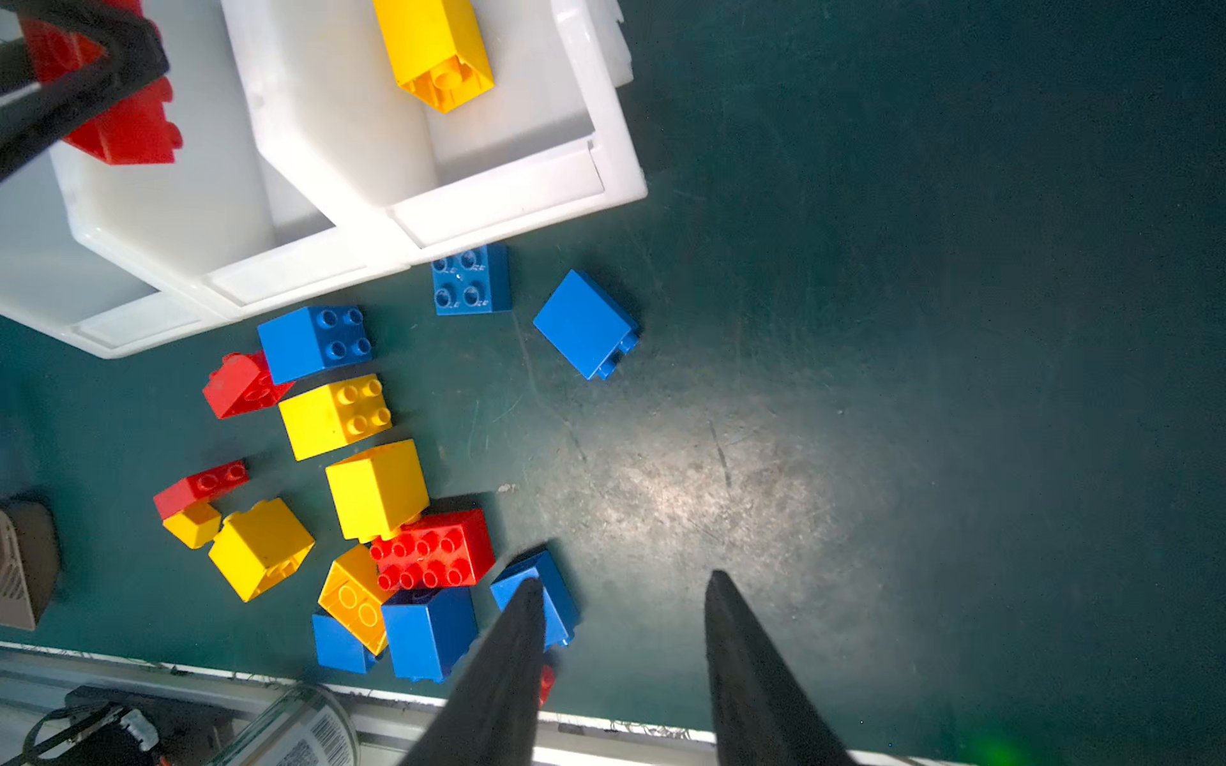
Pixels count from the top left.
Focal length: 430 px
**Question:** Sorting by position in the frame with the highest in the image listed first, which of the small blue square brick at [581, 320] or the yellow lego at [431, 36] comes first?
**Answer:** the yellow lego

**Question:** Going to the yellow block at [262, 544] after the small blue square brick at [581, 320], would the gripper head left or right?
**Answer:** left

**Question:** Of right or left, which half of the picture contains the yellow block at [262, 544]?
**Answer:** left

